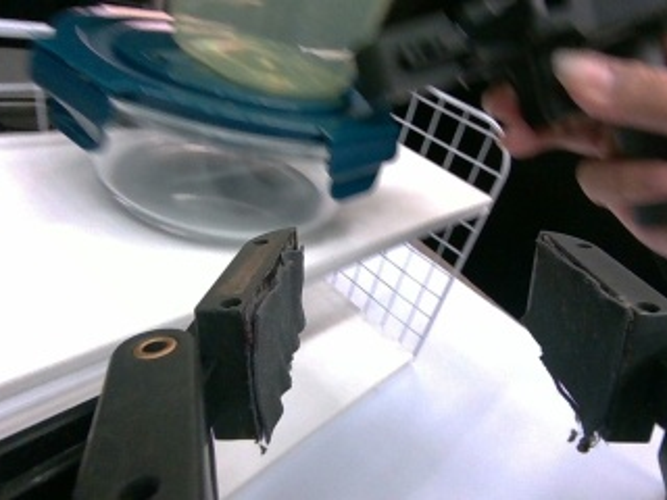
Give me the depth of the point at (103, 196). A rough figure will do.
22 centimetres
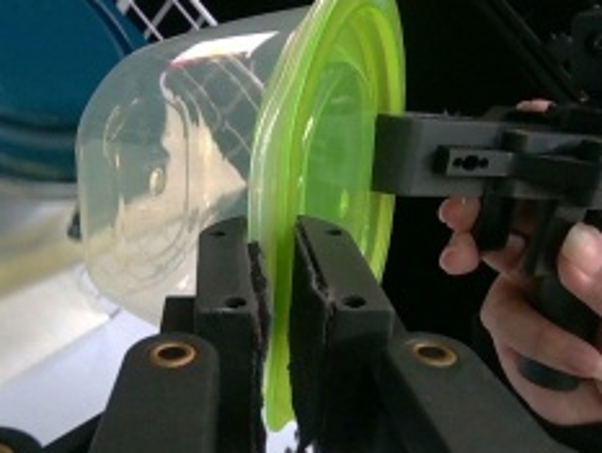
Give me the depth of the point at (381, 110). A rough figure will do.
18 centimetres
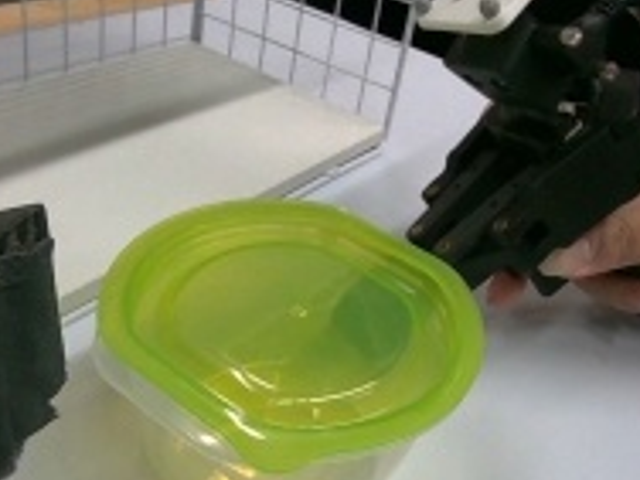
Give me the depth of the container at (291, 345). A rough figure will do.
20 centimetres
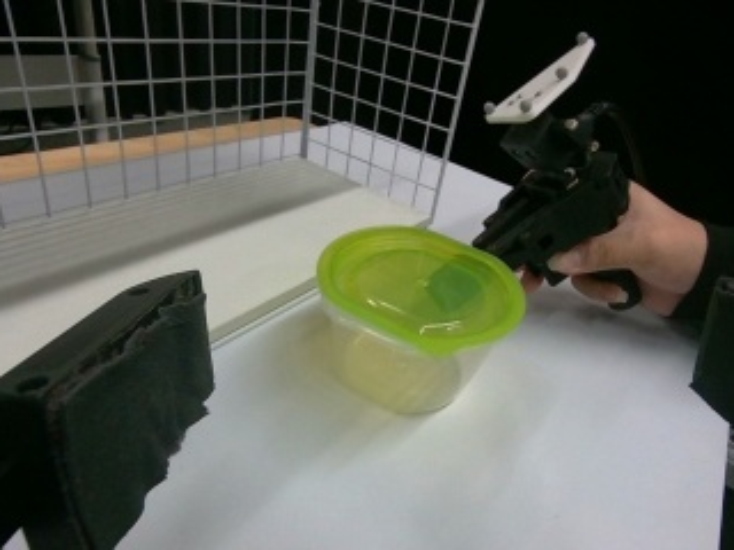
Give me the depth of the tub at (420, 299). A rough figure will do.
28 centimetres
